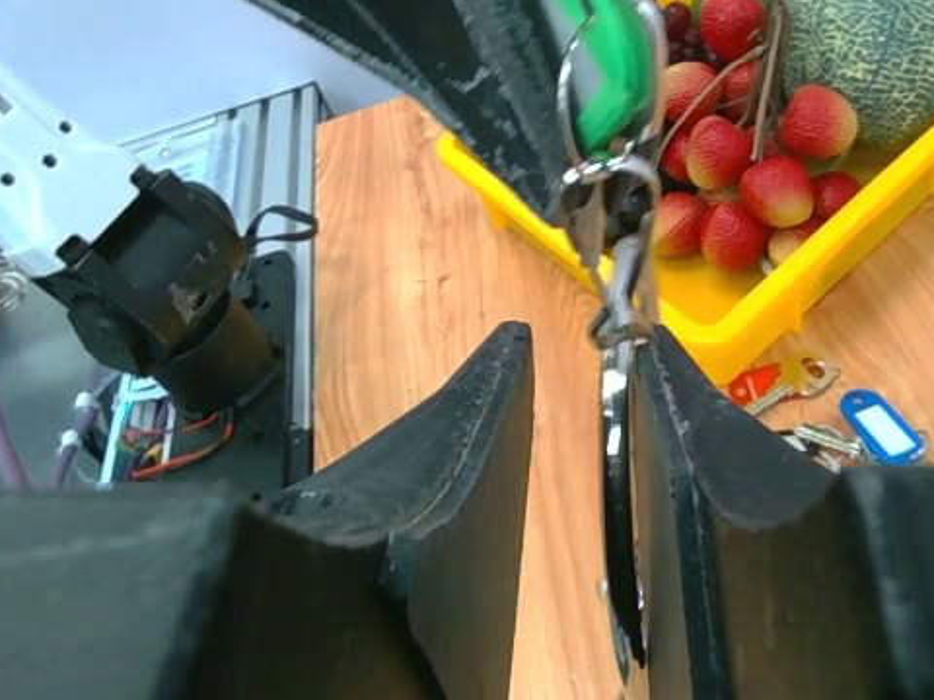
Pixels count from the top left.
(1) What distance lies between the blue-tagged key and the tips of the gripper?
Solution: about 0.288 metres
